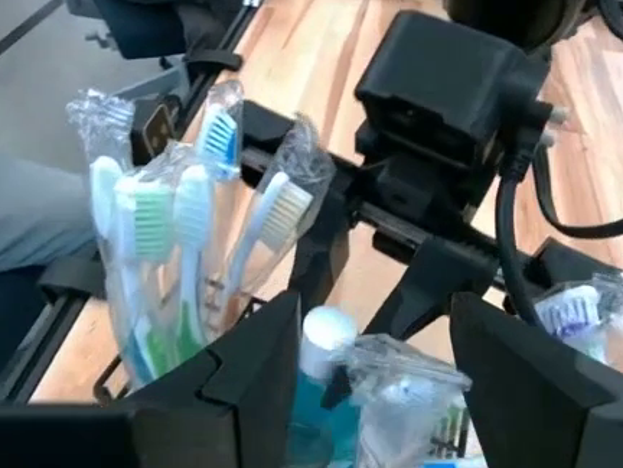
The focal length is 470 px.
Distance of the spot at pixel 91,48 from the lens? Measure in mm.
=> 2204 mm.
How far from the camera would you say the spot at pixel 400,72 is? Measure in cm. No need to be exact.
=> 15 cm from the camera.
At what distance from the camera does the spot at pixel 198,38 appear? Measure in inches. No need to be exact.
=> About 45 in.
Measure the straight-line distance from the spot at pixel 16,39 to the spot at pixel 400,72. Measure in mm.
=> ~2668 mm
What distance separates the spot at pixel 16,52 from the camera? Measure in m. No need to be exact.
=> 2.18 m from the camera.
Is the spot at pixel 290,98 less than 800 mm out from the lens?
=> yep
